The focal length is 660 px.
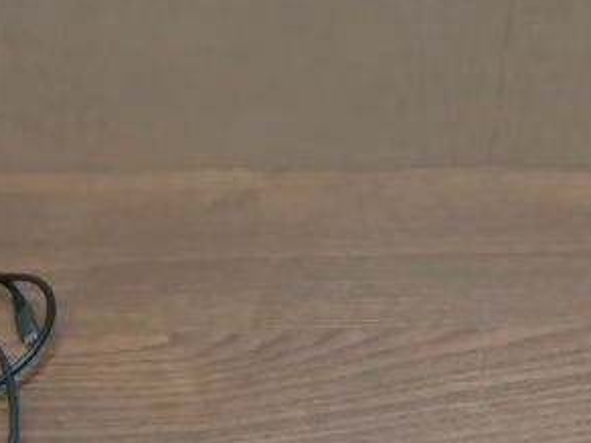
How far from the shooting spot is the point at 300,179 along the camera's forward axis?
0.600 metres

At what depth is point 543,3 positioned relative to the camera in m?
0.550

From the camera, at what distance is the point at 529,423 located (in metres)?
0.317

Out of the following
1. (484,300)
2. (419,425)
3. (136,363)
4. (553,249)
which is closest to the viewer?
(419,425)

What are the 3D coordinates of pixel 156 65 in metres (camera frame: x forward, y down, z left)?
(0.596, -0.133, 0.117)

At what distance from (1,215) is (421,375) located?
0.379 meters

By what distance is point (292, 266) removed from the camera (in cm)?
46.7

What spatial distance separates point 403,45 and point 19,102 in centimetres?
34.1

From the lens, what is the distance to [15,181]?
62.6cm

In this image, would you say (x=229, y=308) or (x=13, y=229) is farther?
(x=13, y=229)

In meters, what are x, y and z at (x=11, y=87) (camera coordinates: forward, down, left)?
(0.612, -0.115, 0.243)

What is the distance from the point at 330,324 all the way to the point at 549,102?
1.084 feet

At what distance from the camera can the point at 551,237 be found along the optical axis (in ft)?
1.586

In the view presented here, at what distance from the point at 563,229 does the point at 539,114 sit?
14.5cm

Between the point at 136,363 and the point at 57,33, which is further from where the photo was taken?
the point at 57,33

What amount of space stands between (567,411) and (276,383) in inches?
6.14

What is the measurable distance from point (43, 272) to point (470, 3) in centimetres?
39.8

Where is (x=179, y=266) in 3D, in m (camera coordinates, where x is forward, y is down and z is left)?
(0.476, 0.032, 0.080)

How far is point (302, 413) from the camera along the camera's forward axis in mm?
336

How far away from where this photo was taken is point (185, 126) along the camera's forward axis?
24.37 inches

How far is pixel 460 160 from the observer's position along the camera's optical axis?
618 millimetres

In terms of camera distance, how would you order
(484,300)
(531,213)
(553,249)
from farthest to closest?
(531,213), (553,249), (484,300)
